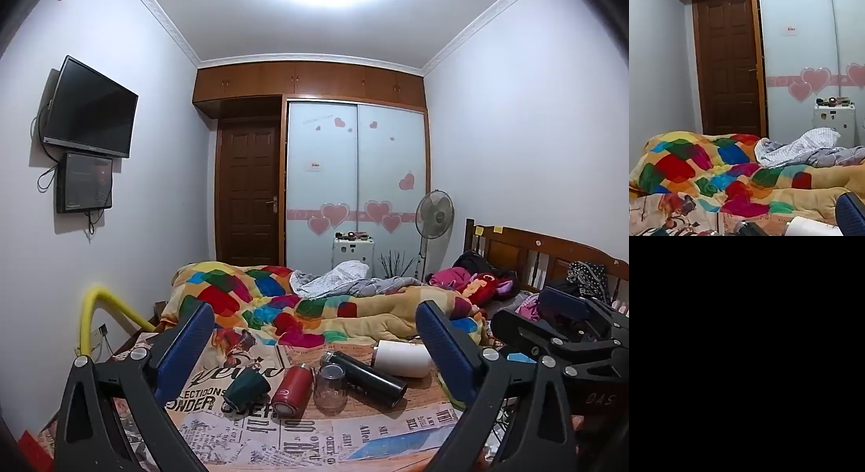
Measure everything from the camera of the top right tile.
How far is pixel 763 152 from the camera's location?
4.100ft

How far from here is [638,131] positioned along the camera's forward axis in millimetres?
2010

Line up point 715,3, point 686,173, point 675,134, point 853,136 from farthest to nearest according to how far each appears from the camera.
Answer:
point 715,3 → point 853,136 → point 675,134 → point 686,173

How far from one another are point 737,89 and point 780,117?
2.781 ft

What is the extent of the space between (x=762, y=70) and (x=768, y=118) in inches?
18.02

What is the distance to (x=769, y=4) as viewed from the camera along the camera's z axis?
7.071 ft

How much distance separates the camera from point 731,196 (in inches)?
35.50

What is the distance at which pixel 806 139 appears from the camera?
3.984 feet

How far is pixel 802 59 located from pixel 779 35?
303 mm

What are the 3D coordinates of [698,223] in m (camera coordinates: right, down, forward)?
(-0.149, 0.331, 0.715)

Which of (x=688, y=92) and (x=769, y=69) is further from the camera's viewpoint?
(x=688, y=92)

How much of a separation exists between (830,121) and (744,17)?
166.9cm

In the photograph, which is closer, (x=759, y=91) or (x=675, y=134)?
(x=675, y=134)

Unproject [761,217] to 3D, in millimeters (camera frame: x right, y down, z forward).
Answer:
(48, 304, 711)

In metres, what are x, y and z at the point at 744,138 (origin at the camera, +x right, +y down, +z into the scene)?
(-0.016, 0.113, 1.360)

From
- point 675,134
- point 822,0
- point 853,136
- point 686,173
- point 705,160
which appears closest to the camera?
point 686,173

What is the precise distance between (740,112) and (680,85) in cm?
80.2

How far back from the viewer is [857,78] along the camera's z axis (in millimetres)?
2096

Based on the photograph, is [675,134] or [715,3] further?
[715,3]

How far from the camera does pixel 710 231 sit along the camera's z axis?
1.622 ft

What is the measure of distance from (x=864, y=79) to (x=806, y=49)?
609 mm

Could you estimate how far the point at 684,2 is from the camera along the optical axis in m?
2.892

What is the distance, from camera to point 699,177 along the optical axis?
3.314 ft
